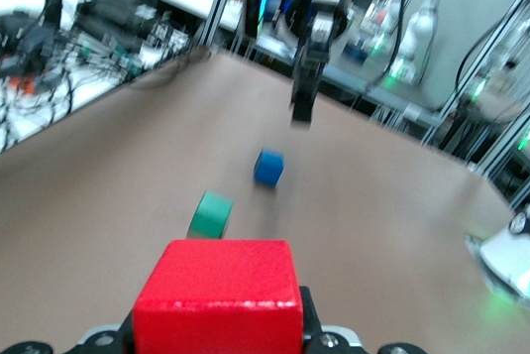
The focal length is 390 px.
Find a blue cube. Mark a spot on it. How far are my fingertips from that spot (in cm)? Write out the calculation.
Where the fingertips would meet: at (226, 306), depth ≈ 16.4 cm
Blue cube: at (268, 168), depth ≈ 79.1 cm
Ahead = object depth − fingertip depth = 79.1 − 16.4 = 62.7 cm
Right of the fingertips ≈ 4.8 cm
Down from the fingertips ≈ -4.8 cm
Straight-line distance = √(ahead² + right² + down²) = √(62.7² + 4.8² + (-4.8)²) = 63.1 cm
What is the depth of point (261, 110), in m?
1.154
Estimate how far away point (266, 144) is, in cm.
97.9
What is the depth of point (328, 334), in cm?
11.8
